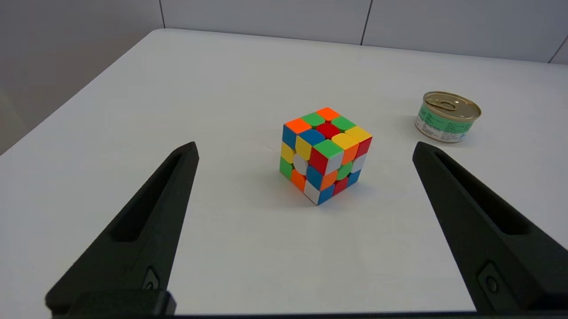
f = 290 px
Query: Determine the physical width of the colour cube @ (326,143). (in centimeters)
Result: Maybe 8.7 cm.
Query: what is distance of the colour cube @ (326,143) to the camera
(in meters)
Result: The camera is 0.237 m from the colour cube @ (326,143).
